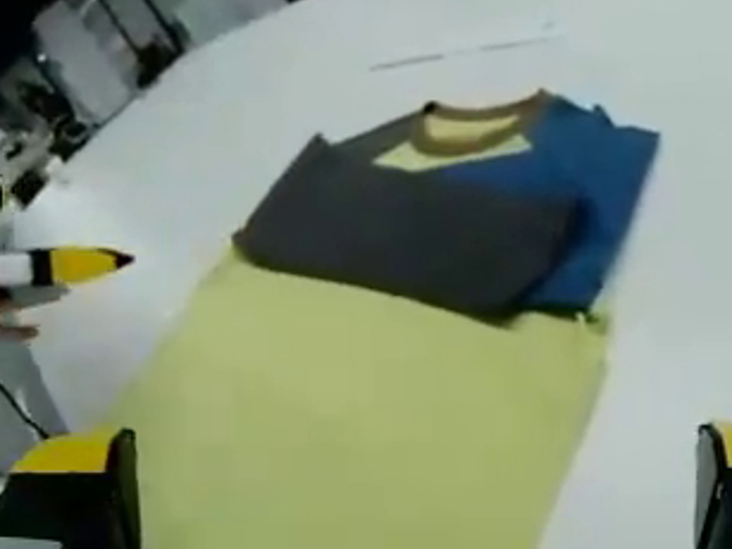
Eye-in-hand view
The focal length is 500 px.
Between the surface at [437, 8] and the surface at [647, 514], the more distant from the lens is the surface at [437, 8].
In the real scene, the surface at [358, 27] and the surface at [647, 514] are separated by 34.1 in, point to point.
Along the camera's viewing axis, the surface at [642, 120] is 12.1 in out.
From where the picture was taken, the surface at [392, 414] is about 10.5 in away.
